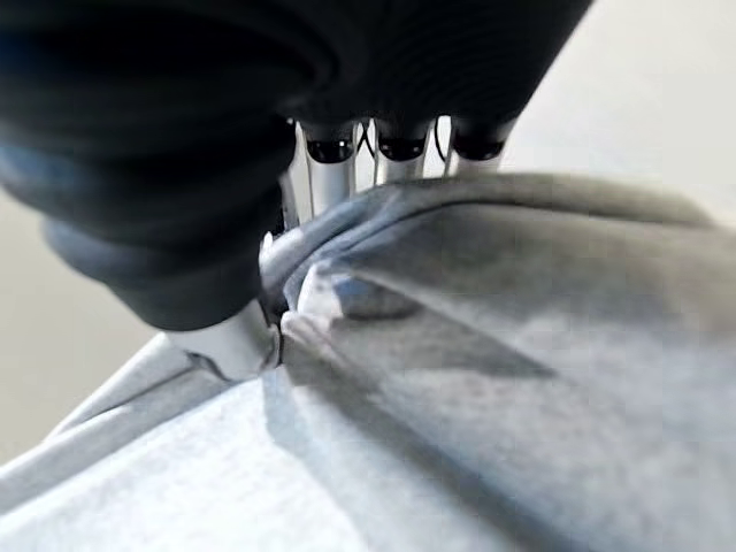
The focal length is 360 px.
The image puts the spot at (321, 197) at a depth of 14 cm.
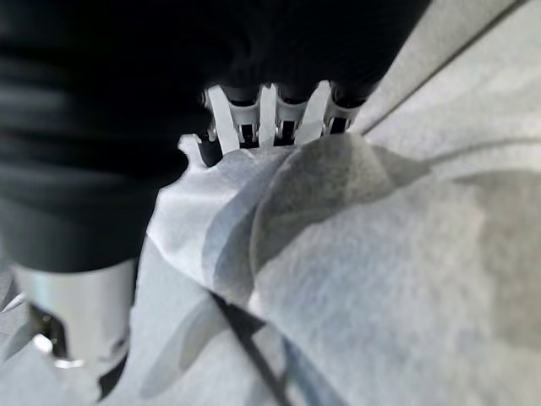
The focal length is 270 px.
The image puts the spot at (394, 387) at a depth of 7 cm.
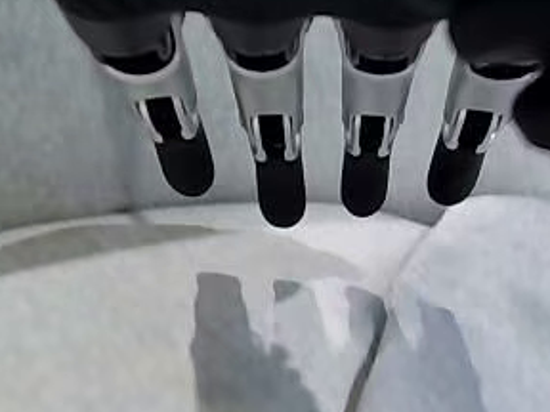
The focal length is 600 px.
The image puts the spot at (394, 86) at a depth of 14 cm.
